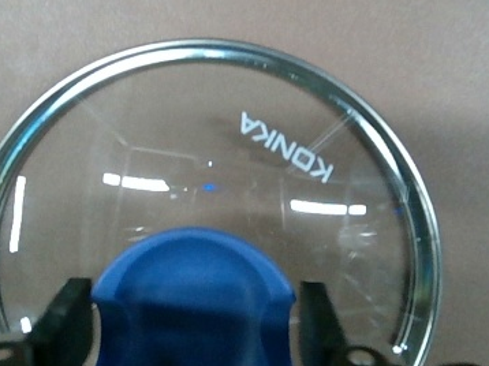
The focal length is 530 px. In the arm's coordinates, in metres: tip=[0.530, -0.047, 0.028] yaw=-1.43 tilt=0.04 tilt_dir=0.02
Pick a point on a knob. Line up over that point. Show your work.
Knob: pixel (193, 347)
Going straight down, the gripper lands at: (195, 326)
Error right in the image ≈ 0.000 m
Error up in the image ≈ 0.001 m
Image right, in the arm's axes = (cos(yaw), sin(yaw)) = (cos(-1.43), sin(-1.43)) = (0.140, -0.990)
Image up, in the arm's axes = (-sin(yaw), cos(yaw)) = (0.990, 0.140)
Move = error right × image right + error up × image up = 0.000 × (0.140, -0.990) + 0.001 × (0.990, 0.140) = (0.001, 0.000) m
Goal = tip + move = (0.530, -0.047) + (0.001, 0.000) = (0.531, -0.047) m
Length of the move = √(0.001² + 0.000²) = 0.001 m
Lined up to begin with (within 0.02 m)? 0.001 < 0.02, so yes
